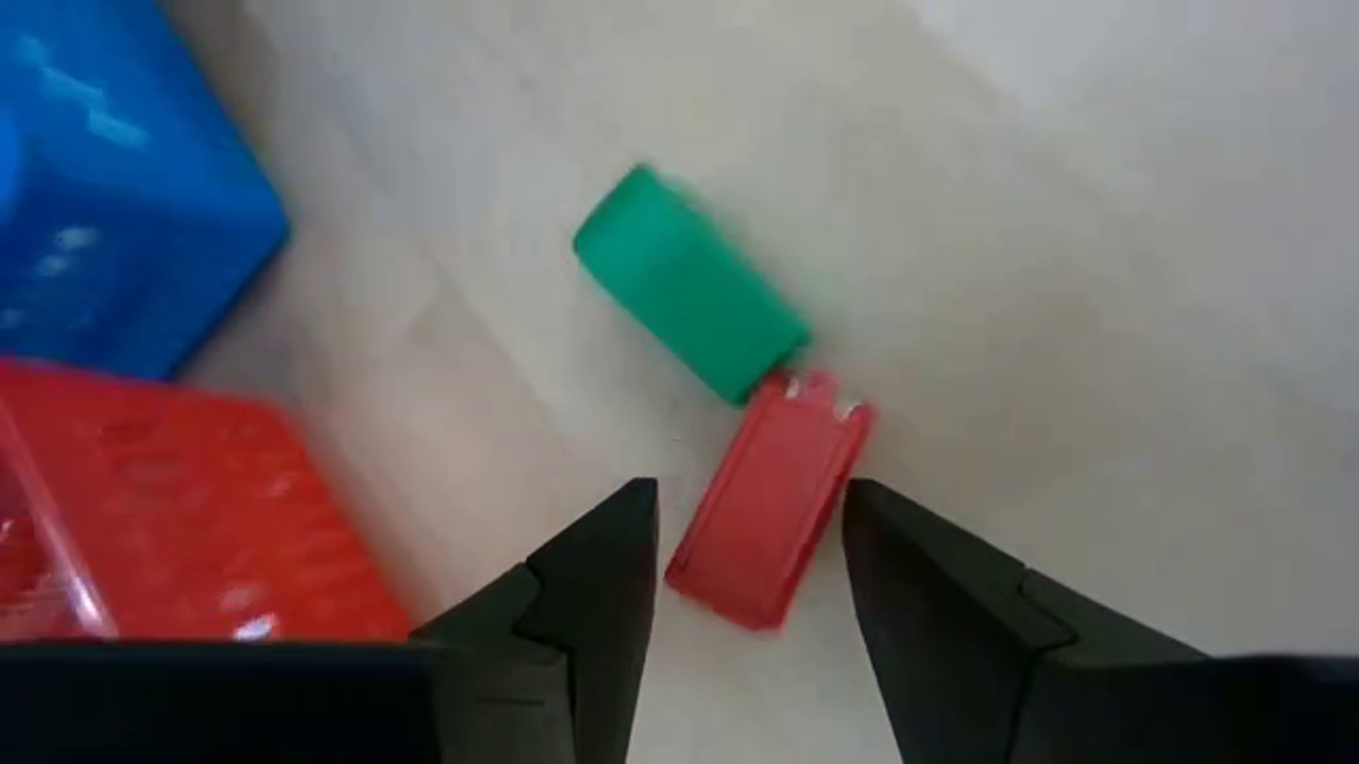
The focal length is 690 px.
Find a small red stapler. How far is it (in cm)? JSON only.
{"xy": [769, 501], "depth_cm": 10.2}
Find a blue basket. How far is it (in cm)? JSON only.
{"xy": [109, 192], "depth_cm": 11.1}
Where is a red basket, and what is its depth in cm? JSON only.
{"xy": [170, 510], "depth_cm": 11.4}
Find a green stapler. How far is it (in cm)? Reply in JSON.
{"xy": [689, 287], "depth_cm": 10.3}
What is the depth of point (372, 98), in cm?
14.8
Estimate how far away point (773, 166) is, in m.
0.116
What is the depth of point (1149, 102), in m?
0.096
